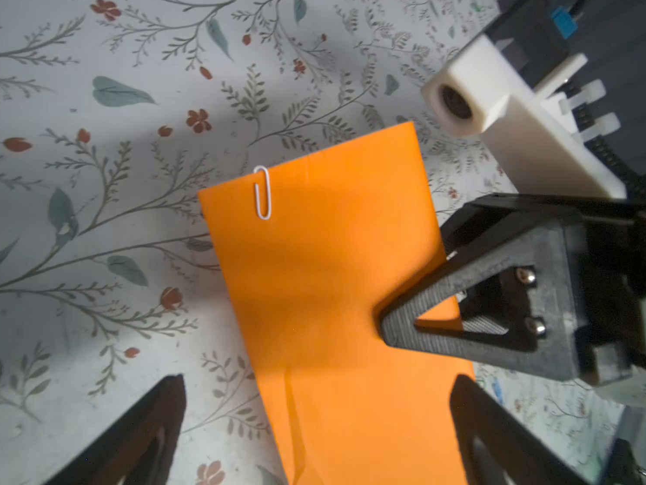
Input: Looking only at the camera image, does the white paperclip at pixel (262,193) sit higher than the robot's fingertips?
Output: Yes.
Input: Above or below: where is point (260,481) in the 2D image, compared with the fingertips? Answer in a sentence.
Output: In the 2D image, point (260,481) is below the fingertips.
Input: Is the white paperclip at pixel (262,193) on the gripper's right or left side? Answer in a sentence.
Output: Measured against the claw, the white paperclip at pixel (262,193) lies left.
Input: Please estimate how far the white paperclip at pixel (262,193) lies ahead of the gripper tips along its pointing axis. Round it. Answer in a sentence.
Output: For the fingertips to be even with the white paperclip at pixel (262,193), the arm must advance 2 in.
